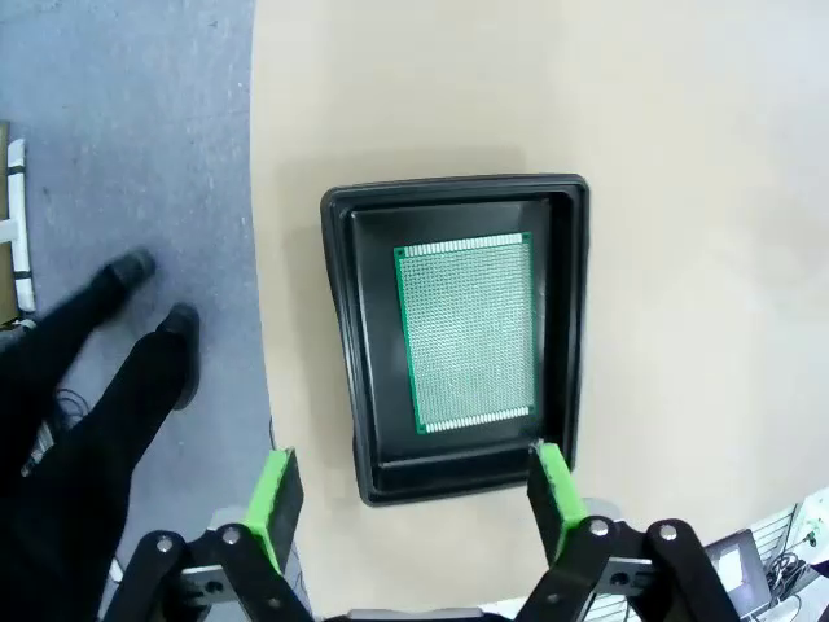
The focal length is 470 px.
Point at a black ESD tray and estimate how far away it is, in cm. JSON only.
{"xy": [404, 465], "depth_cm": 29.0}
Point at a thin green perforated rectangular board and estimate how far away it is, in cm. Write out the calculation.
Position in the image: (464, 290)
Edges: (405, 341), (534, 325)
Apparent size = √((534 - 405)² + (341 - 325)²) = 130 px
Actual size ≈ 7.9 cm
Distance = focal length × actual size / apparent size = 470 × 7.9 / 130 = 28.6 cm
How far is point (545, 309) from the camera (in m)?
0.275
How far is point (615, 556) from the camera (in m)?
0.087
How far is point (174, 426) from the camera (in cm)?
119.1
